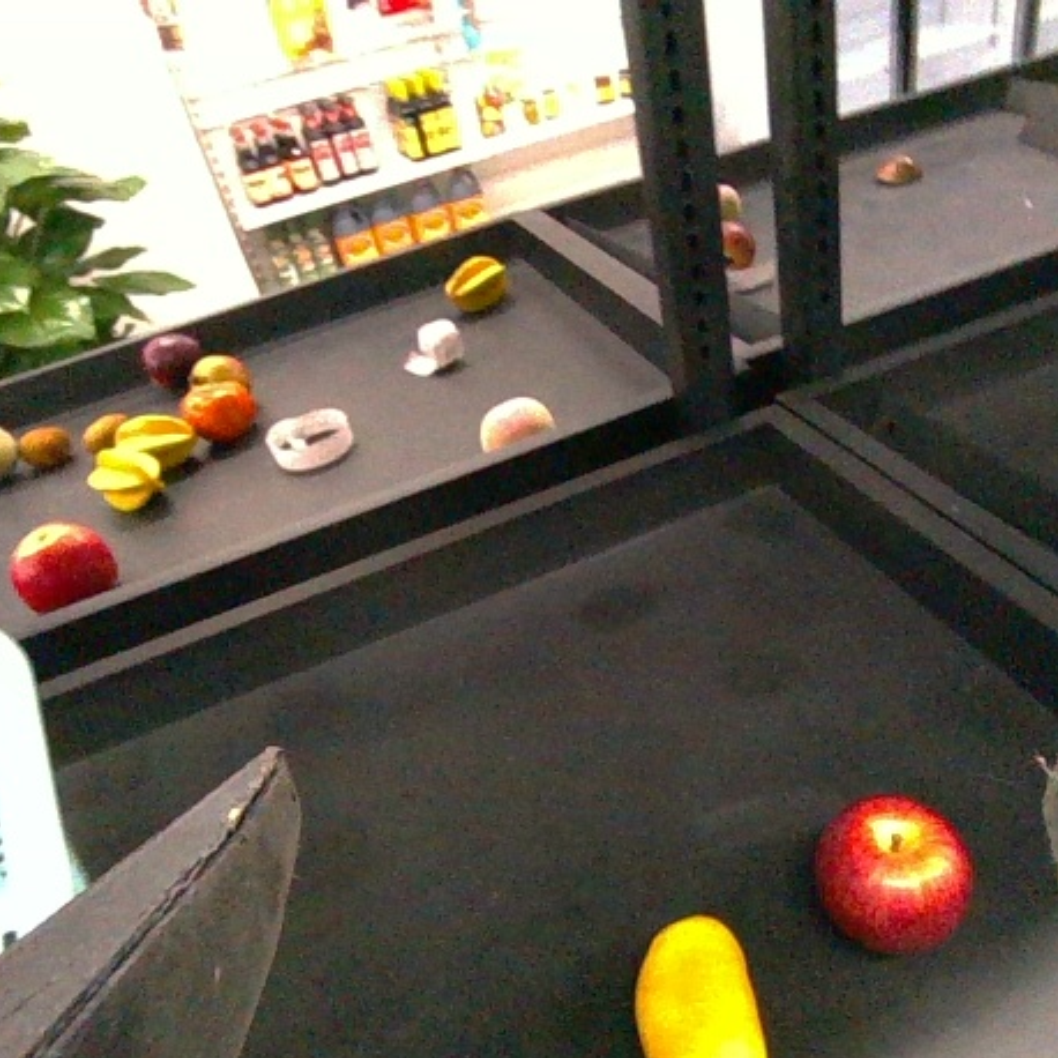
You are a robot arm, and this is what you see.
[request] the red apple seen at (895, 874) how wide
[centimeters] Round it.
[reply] Around 8 cm
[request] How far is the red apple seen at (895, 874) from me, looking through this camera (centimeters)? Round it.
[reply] Around 47 cm
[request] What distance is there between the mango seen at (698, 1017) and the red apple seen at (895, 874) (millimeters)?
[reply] Around 123 mm
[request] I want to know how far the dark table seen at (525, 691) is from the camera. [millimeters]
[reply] Around 719 mm
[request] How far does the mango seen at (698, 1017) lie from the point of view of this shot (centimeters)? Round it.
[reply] Around 45 cm
